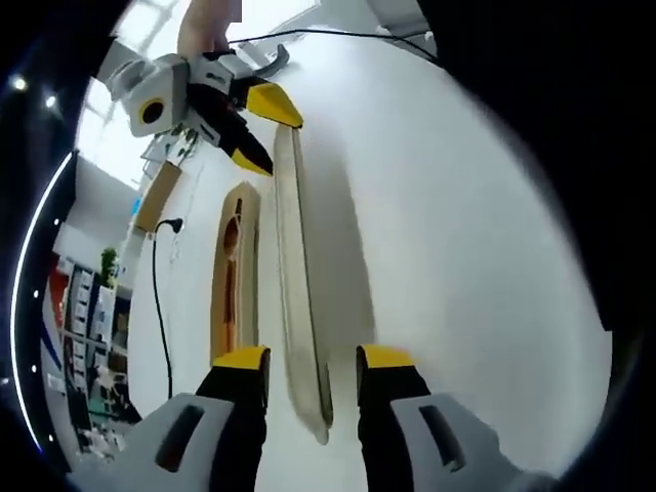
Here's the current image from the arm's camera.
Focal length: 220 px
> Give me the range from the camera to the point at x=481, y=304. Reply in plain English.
The point at x=481, y=304 appears at a camera distance of 9.4 cm.
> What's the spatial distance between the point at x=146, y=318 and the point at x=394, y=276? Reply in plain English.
Going straight from the point at x=146, y=318 to the point at x=394, y=276 covers 61.7 cm.
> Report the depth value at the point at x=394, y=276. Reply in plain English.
Looking through the camera, the point at x=394, y=276 is about 13.0 cm away.
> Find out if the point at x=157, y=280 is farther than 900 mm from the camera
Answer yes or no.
No
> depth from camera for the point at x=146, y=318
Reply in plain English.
The depth of the point at x=146, y=318 is 41.9 cm.
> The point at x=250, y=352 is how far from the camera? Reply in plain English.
The camera is separated from the point at x=250, y=352 by 9.3 cm.
